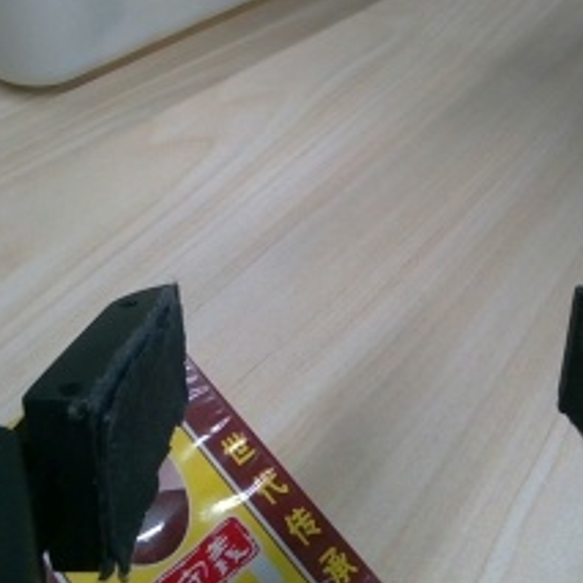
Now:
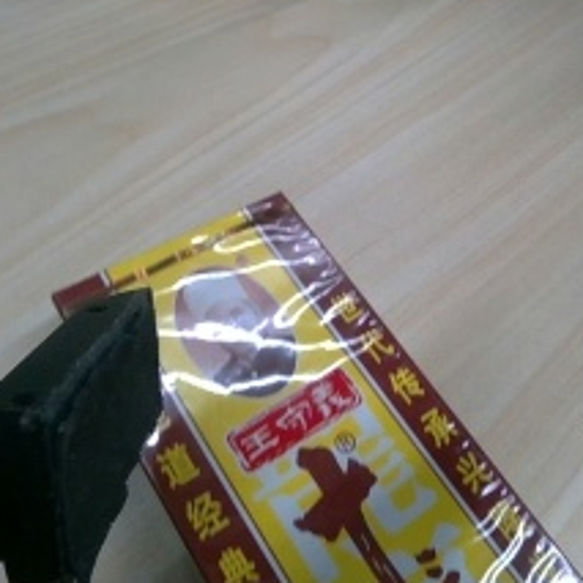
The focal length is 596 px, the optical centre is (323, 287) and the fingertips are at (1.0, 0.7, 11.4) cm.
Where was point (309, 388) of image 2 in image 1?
[203, 545]
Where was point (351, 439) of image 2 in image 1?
out of view
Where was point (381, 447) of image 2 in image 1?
out of view
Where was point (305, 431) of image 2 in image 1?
out of view
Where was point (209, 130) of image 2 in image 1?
[93, 250]
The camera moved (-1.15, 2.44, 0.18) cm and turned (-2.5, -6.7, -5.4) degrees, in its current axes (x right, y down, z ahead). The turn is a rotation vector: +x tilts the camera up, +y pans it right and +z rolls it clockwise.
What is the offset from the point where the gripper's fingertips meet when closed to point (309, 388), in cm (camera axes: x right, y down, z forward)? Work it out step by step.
Same point in image 1: (203, 545)
Lens distortion: small
Without the rotation = (203, 545) rotated by (2.5, 6.7, 5.4) degrees = (254, 502)
Shift in y = 502 - 388 = 114 px
Pixels from centre = 502 - 287 = 215 px
Depth = (focal length * move down - pixels from centre * move ahead) / shift = (596 * 2.44 - 215 * 0.18) / 114 = (1454.24 - 38.7) / 114 = 1415.54 / 114 = 12.4 cm
Right of the camera = (x - centre x) * depth / focal length = (309 - 323) * 12.4 / 596 = -0.3 cm
Down from the camera = (y - centre y) * depth / focal length = (388 - 287) * 12.4 / 596 = 2.1 cm
From the fingertips = (right, down, depth) - fingertips = (-0.3, 2.1, 12.4) - (1.0, 0.7, 11.4) = (-1.3, 1.4, 1.0) cm
Between the fingers? maybe
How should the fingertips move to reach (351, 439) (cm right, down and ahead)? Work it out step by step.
Same point in image 1: out of view, so can't triangulate
Depth by eye ~ 11.9 cm
Right of the camera = (x - centre x) * depth / focal length = (351 - 323) * 11.9 / 596 = 0.6 cm
Down from the camera = (y - centre y) * depth / focal length = (439 - 287) * 11.9 / 596 = 3.0 cm
From the fingertips = (right, down, depth) - fingertips = (0.6, 3.0, 11.9) - (1.0, 0.7, 11.4) = (-0.4, 2.3, 0.5) cm
Between the fingers? no
